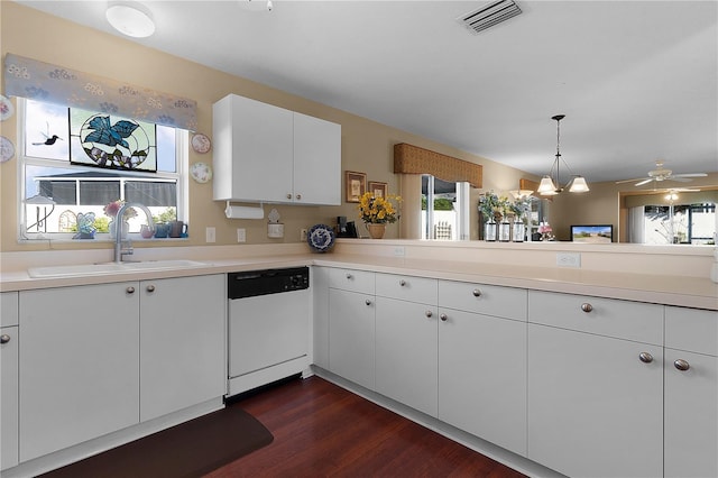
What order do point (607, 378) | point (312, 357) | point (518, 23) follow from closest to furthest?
point (607, 378) → point (518, 23) → point (312, 357)

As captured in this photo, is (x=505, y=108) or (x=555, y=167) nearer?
(x=505, y=108)

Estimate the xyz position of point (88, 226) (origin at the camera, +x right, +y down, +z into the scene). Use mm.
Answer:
(-1679, -80, 2264)

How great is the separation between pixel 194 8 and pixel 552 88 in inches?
112

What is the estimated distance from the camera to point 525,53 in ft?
8.38

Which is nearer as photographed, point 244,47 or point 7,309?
point 7,309

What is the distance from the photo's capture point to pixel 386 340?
2186 millimetres

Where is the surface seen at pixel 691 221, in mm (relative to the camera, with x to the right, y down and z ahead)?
(7846, -410, 8617)

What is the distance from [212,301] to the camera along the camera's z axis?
2.16 m

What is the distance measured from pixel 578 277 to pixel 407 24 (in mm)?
1722

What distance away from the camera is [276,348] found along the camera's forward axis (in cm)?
246

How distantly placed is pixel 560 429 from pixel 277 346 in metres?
1.68

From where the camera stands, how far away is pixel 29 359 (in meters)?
1.58

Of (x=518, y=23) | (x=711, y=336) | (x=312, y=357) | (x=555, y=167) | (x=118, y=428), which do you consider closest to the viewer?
(x=711, y=336)

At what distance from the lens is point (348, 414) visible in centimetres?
219

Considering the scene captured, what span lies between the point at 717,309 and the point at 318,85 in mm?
2881

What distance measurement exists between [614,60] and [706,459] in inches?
102

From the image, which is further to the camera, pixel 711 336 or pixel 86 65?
pixel 86 65

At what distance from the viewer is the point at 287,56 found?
259cm

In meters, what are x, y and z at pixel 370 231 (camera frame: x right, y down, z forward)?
(0.10, -0.06, 3.24)

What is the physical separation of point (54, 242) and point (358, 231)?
8.54 ft

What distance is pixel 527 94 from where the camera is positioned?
3346 mm

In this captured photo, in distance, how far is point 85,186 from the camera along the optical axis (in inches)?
90.5
